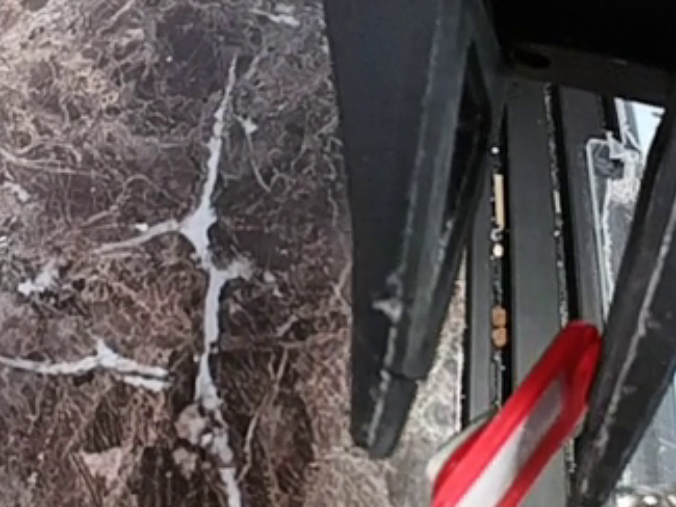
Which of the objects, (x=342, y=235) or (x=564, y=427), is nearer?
(x=564, y=427)

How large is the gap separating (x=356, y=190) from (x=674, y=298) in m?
0.043

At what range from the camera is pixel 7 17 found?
0.346 metres

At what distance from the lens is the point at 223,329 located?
26.8 cm

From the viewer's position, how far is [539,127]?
1.101 feet

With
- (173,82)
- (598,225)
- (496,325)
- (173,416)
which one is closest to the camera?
(173,416)

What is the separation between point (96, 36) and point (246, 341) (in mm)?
186

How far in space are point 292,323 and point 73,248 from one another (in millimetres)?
95

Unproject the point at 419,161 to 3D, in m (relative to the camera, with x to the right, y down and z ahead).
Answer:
(0.010, -0.012, 0.089)

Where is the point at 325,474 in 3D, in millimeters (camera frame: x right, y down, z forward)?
(-5, 77, 242)

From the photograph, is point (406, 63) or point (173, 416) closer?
point (406, 63)

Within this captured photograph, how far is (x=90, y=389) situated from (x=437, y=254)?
18.7 centimetres

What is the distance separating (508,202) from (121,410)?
185mm

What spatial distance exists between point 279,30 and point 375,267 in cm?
29.0

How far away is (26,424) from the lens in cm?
24.0

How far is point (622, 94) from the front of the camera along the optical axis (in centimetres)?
12.5

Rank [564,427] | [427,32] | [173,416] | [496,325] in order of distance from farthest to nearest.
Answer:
[496,325], [173,416], [564,427], [427,32]

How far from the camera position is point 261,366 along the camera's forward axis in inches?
10.29

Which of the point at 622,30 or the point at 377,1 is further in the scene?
the point at 622,30

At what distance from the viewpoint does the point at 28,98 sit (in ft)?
1.042

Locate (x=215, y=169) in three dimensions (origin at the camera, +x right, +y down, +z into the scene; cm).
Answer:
(-5.3, -3.6, 30.6)

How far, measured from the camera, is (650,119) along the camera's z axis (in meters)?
0.343

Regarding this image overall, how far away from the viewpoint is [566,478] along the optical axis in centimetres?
24.7
